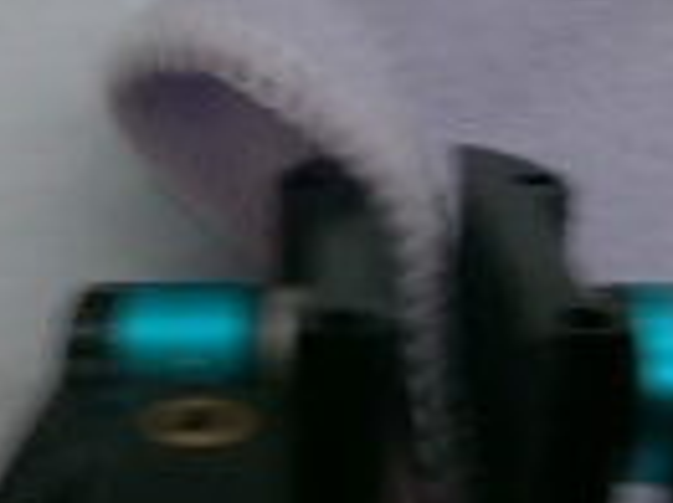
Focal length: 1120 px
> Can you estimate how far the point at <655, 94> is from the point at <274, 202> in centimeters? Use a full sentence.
The straight-line distance between the point at <274, 202> and the point at <655, 94> is 5.1 cm.
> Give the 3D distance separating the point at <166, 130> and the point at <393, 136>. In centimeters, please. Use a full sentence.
The actual distance between the point at <166, 130> and the point at <393, 136> is close to 2.1 cm.
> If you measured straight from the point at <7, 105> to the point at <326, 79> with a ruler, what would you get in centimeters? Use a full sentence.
The direct distance between the point at <7, 105> and the point at <326, 79> works out to 4.7 cm.
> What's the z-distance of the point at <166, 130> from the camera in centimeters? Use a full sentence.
The point at <166, 130> appears at a camera distance of 9.7 cm.
